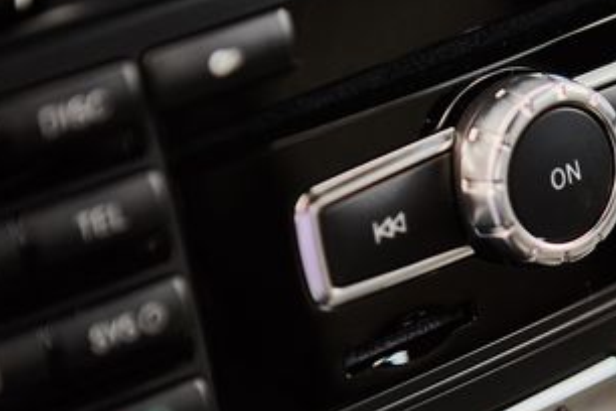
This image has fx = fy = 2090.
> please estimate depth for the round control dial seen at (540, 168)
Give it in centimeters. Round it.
33 cm
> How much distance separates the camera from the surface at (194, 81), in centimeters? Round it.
31 cm
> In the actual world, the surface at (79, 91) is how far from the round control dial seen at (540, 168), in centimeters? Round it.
7 cm
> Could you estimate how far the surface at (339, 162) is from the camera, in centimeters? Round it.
32 cm
